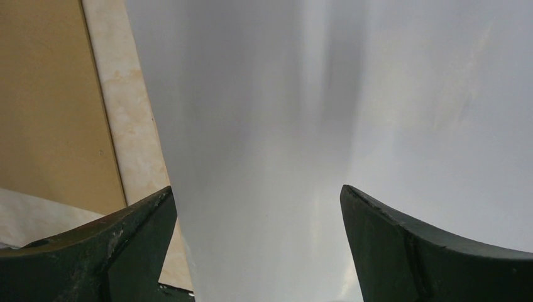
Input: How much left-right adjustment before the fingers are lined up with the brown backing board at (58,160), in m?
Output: left 0.230 m
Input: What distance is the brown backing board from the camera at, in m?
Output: approx. 0.301 m
